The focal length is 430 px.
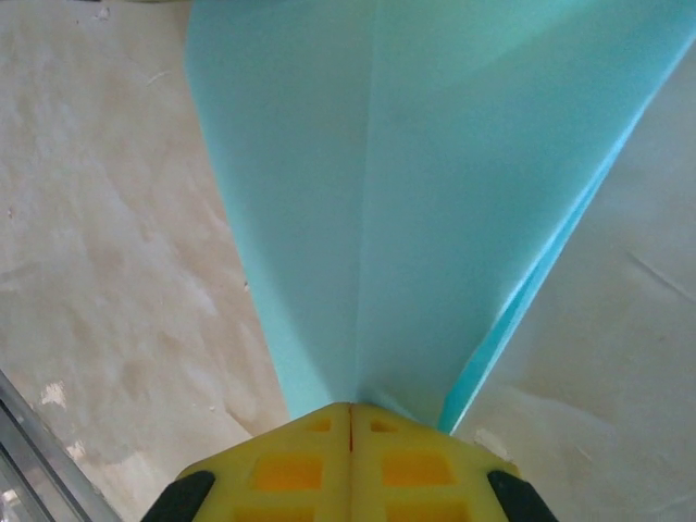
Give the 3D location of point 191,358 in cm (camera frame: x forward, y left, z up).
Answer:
(12.6, 4.6, -2.7)

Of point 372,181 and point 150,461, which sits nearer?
point 372,181

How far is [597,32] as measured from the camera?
61 millimetres

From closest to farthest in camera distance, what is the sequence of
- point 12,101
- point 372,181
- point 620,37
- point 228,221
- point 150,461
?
point 620,37, point 372,181, point 228,221, point 150,461, point 12,101

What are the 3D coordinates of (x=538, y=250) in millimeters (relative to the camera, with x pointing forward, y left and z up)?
(70, -31, 2)

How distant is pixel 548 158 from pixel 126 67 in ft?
0.394

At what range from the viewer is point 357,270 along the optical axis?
0.295ft

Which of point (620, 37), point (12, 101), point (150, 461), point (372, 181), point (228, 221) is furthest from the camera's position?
point (12, 101)

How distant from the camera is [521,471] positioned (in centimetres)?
7.7

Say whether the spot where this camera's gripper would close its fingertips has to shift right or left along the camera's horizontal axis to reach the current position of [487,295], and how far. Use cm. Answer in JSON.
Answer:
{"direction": "right", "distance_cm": 2.4}

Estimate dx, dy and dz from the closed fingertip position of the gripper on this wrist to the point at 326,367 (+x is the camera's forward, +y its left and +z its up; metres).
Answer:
(0.004, 0.005, 0.012)

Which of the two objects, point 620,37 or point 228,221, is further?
point 228,221

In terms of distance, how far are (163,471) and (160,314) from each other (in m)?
0.056

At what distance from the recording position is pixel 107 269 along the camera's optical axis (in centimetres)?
14.7

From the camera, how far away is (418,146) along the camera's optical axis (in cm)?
7.9

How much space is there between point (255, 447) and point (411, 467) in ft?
0.087

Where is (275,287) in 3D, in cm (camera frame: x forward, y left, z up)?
(10.4, 1.8, -0.5)

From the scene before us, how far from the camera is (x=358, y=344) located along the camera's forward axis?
91 millimetres

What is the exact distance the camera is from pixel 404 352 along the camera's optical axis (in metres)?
0.085

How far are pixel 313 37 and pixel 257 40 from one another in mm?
16

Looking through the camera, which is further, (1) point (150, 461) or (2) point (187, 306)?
(1) point (150, 461)

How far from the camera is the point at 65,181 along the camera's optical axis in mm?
155

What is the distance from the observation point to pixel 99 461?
17.1 centimetres

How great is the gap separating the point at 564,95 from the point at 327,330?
0.064 metres

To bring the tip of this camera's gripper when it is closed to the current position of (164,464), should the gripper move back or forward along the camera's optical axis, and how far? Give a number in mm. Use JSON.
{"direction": "forward", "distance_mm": 50}

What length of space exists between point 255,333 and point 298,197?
3.8 centimetres

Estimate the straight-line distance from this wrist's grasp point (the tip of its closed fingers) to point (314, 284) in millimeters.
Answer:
32
